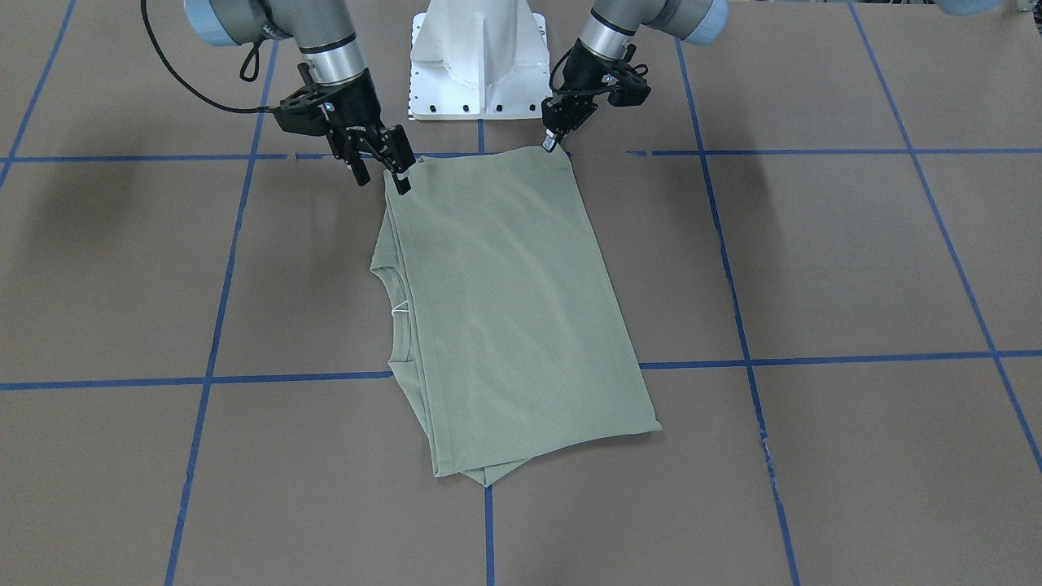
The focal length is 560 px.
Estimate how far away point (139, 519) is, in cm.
72.8
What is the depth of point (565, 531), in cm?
74.7
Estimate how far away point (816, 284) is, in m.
0.918
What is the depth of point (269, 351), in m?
0.836
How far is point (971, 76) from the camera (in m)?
1.144
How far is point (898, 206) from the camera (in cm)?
100.3
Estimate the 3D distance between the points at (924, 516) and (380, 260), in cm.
86.8
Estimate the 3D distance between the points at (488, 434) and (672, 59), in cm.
82.2
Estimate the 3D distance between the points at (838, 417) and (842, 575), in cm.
21.3
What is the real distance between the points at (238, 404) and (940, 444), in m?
1.013
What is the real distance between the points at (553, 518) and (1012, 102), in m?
1.210
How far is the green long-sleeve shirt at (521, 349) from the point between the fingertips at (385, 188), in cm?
32.4
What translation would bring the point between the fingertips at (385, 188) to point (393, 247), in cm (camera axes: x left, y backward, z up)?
-0.4, -3.8, -8.8
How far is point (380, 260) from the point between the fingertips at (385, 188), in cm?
11.3
